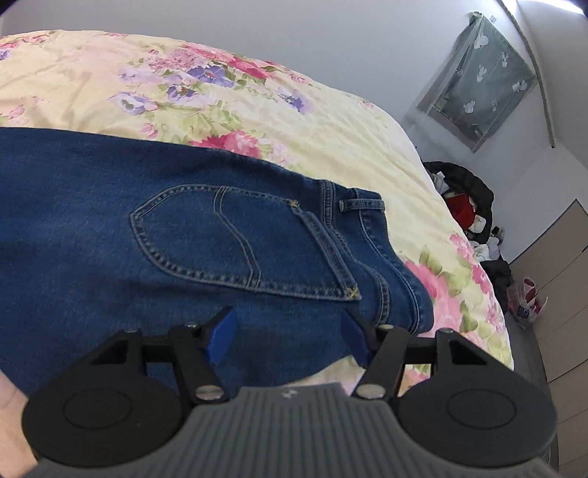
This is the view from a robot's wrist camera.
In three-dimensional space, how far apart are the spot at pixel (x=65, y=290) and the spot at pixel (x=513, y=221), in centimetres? Roughly 309.0 centimetres.
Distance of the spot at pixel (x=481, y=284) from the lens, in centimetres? Roughly 35.1 centimetres.
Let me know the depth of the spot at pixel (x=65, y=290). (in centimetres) Roughly 13.5 centimetres.
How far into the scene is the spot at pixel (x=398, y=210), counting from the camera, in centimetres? Roughly 38.8 centimetres.
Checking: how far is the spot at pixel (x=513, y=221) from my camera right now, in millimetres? Roughly 2089 millimetres.
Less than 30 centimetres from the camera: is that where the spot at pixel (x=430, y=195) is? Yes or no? No.
